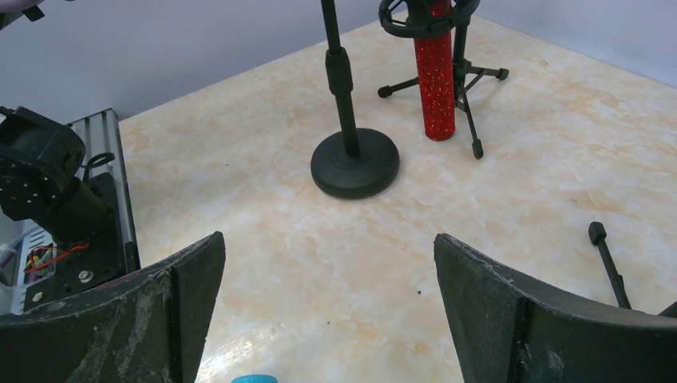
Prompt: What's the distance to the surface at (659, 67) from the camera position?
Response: 49.4 centimeters.

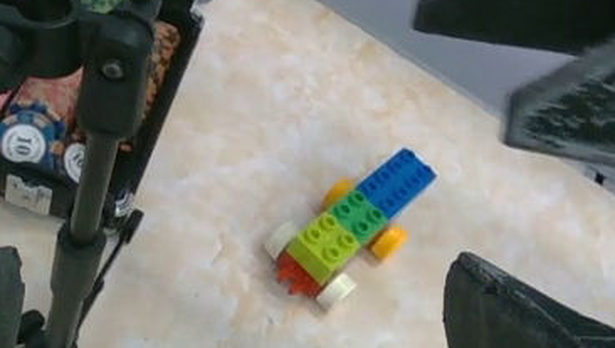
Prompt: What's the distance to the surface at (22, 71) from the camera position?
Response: 19.6 centimeters.

